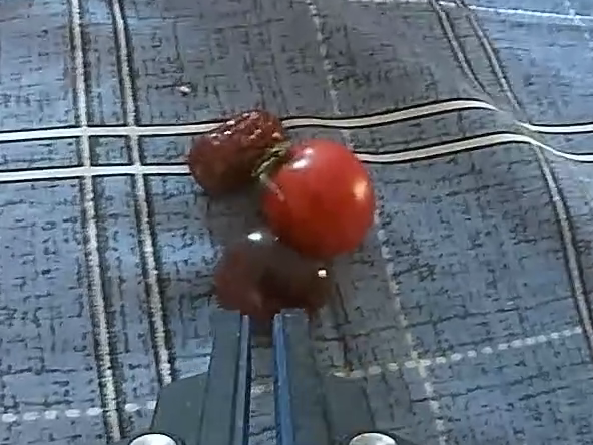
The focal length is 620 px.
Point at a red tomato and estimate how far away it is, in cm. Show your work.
Position in the image: (319, 200)
Edge pixels: (288, 243), (354, 155)
Apparent size = sqrt((354 - 288)^2 + (243 - 155)^2) = 110 px
Real size ≈ 3.1 cm
Distance from the camera = focal length * real size / apparent size = 620 * 3.1 / 110 = 17.5 cm
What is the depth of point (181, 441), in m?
0.080
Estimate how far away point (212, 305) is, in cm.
16.8
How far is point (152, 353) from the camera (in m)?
0.157
